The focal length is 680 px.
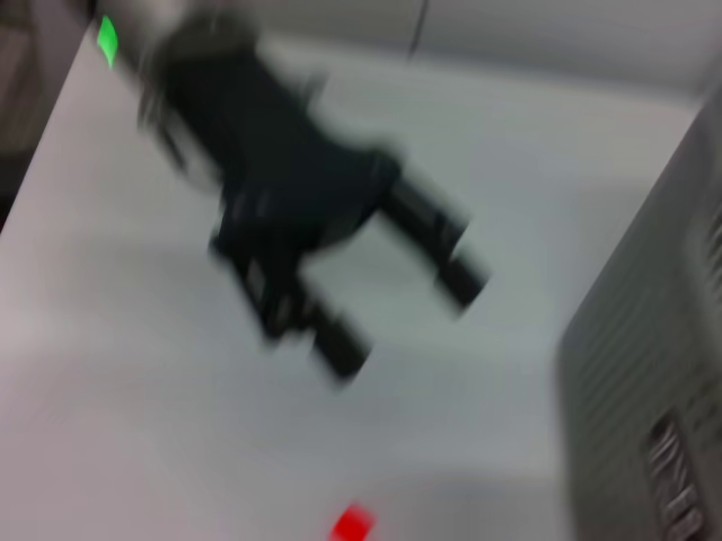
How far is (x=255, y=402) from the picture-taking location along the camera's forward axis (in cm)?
40.8

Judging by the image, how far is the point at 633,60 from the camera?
0.700 m

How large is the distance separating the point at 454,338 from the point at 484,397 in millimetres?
47

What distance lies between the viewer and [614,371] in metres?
0.347

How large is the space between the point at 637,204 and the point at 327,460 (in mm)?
378

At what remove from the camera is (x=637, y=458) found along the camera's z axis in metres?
0.312

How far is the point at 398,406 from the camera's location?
16.79 inches

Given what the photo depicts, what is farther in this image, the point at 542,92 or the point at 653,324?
the point at 542,92

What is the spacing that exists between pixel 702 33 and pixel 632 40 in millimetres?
64

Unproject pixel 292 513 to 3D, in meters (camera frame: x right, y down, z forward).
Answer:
(-0.040, 0.129, 0.371)

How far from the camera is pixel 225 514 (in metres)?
0.363

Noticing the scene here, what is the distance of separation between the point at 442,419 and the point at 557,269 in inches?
6.89

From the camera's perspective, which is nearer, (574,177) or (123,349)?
(123,349)

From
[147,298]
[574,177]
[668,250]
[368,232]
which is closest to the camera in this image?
[668,250]

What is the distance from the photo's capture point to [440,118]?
2.067 ft

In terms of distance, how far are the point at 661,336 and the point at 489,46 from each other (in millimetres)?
476

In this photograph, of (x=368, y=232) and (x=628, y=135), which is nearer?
(x=368, y=232)

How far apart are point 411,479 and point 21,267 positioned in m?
0.276

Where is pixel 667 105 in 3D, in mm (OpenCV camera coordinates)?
(314, -178, 725)

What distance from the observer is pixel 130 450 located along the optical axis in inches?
14.73

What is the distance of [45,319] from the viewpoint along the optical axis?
415 mm

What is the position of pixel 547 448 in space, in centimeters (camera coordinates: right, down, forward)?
(11.2, 10.8, 42.7)

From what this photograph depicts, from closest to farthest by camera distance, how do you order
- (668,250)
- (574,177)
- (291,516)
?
(668,250)
(291,516)
(574,177)
